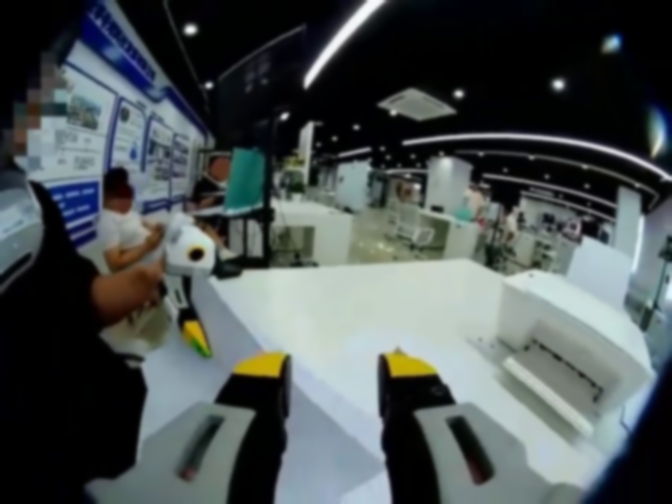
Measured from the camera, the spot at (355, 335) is 0.39 m away.
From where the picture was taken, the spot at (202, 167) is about 4.15 m away.
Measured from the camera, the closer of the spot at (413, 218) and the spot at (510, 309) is the spot at (510, 309).
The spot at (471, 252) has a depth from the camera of 3.29 m.
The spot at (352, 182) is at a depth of 2.70 m.
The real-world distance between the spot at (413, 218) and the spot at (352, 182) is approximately 1.24 m.
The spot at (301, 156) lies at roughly 3.42 m from the camera.
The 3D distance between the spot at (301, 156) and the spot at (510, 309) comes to 3.68 m.
